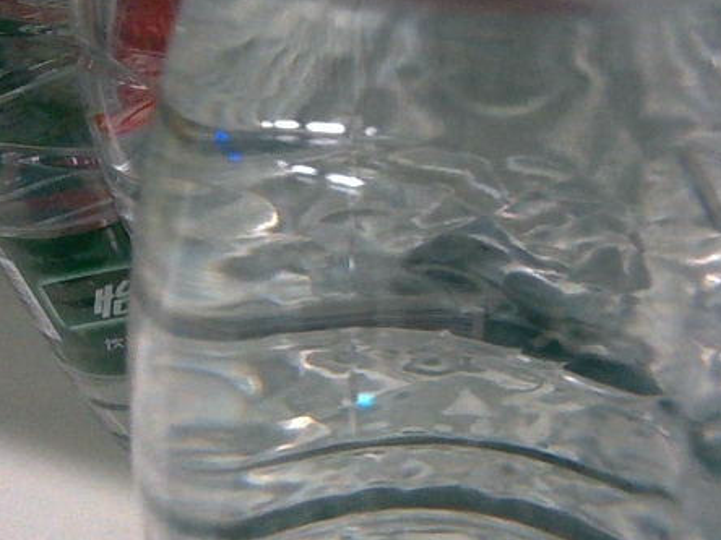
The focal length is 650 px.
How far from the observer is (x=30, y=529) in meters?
0.226

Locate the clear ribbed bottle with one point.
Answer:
[509,328]

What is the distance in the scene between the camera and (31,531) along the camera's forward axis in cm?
22.5

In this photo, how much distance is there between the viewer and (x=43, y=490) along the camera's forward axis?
23.5cm

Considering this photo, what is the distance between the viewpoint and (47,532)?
224 millimetres
